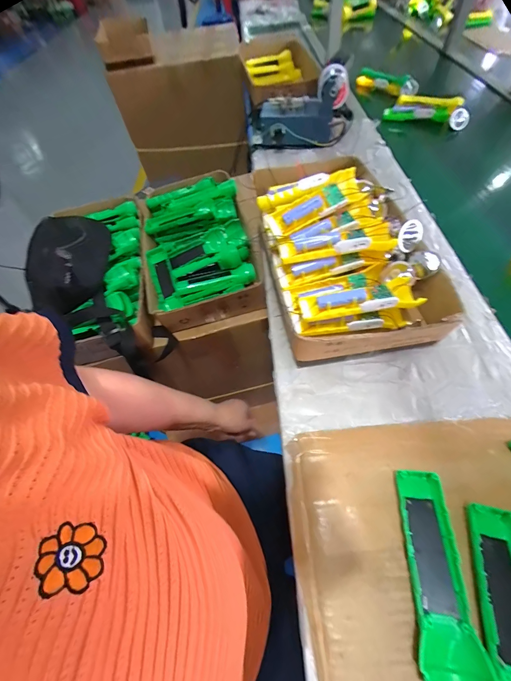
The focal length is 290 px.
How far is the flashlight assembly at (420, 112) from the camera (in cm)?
77.1
